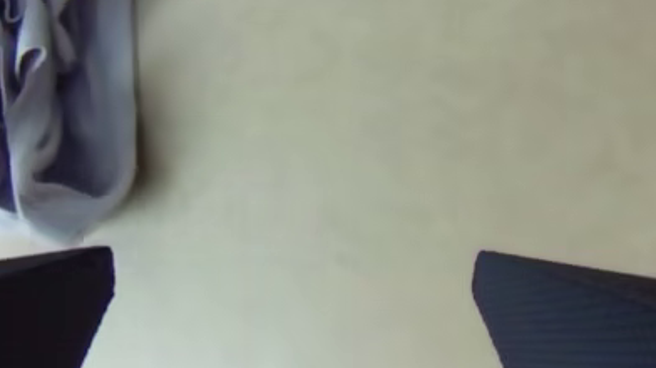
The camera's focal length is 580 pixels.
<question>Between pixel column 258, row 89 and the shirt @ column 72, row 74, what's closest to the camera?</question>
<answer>Pixel column 258, row 89 sits closer.</answer>
